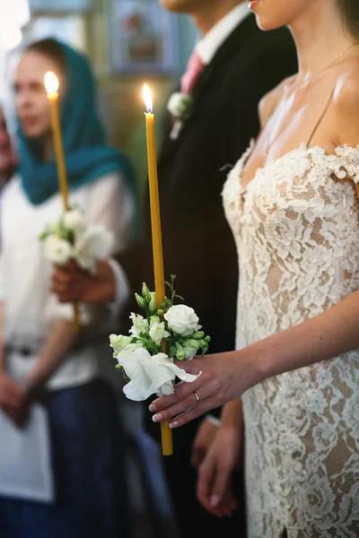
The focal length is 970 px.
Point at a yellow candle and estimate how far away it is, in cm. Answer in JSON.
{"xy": [157, 238], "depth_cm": 117.1}
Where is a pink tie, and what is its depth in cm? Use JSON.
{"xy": [191, 73], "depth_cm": 172.4}
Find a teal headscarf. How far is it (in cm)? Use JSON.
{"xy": [75, 138], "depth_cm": 201.1}
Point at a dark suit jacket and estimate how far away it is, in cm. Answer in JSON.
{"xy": [207, 177], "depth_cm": 162.1}
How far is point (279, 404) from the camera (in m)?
1.36
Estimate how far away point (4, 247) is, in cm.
206.7
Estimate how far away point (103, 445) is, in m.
2.03
